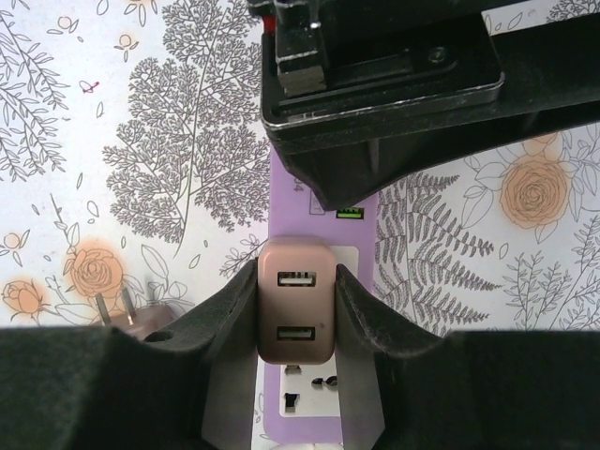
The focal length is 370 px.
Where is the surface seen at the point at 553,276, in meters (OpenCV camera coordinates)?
(0.144, 0.030, 0.208)

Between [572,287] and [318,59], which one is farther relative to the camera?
[572,287]

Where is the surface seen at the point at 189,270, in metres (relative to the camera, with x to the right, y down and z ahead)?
(-0.059, 0.025, 0.193)

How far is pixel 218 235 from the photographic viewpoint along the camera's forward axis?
19.2 cm

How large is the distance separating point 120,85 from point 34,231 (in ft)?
0.281

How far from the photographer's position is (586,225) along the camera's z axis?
20.6 centimetres

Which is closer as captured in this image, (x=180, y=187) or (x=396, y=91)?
(x=396, y=91)

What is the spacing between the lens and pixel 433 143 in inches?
4.50

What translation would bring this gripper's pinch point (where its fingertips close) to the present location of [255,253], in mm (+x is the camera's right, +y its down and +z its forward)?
(-23, -3, 45)

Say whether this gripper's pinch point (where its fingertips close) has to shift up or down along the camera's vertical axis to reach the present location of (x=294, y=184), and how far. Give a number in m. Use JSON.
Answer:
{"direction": "up", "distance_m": 0.036}

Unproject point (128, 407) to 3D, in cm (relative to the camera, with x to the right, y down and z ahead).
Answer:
(-1.4, 1.5, 3.0)

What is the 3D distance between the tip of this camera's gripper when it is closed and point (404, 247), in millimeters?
77

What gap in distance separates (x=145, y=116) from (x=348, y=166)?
0.116m

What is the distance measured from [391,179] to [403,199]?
68 millimetres

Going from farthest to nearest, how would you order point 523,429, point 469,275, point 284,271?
1. point 469,275
2. point 284,271
3. point 523,429

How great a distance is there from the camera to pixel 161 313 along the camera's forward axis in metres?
0.187

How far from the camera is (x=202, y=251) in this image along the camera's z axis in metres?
0.192

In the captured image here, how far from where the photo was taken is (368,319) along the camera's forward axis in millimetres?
86

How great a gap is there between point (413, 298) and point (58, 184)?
0.640 feet

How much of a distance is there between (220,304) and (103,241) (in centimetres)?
12.4

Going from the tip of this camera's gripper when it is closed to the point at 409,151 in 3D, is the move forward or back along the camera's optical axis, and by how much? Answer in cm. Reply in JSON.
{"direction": "back", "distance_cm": 3.2}

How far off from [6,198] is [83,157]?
0.044m

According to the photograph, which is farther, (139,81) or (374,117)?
(139,81)

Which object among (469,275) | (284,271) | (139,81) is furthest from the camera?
(469,275)

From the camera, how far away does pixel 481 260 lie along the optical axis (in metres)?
0.204

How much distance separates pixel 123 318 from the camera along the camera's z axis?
0.623ft

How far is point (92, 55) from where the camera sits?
17.7cm
